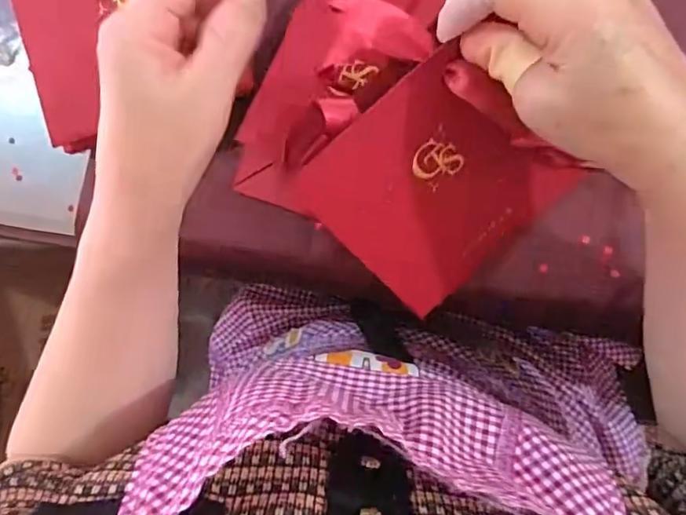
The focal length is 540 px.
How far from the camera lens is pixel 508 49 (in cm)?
24.4

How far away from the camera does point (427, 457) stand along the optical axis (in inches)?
9.44

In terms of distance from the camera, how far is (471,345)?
456mm

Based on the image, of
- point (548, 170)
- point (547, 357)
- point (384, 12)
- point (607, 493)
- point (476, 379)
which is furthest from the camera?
point (547, 357)

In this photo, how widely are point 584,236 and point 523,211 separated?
42mm

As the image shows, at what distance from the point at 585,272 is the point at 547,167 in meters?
0.072

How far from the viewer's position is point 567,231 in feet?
1.130

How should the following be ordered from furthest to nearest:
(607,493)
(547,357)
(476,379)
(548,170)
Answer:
1. (547,357)
2. (476,379)
3. (548,170)
4. (607,493)

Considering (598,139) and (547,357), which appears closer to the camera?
(598,139)

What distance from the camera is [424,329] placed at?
46.7cm

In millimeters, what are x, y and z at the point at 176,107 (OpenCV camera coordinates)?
(-73, -66, 235)

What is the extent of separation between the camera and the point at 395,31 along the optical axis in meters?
0.274

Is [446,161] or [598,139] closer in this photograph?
[598,139]

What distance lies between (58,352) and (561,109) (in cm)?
28.8

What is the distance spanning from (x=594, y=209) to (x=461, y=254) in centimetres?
9.0

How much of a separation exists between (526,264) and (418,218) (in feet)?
0.285

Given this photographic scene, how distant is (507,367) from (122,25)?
359 millimetres

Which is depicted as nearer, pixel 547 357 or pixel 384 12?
pixel 384 12

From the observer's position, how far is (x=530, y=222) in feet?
1.133

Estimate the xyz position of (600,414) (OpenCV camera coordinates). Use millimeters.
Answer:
(234, 143, 486)

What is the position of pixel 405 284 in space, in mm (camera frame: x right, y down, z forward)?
(39, 17, 331)

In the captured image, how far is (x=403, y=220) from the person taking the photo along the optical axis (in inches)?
12.22

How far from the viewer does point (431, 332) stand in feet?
1.521
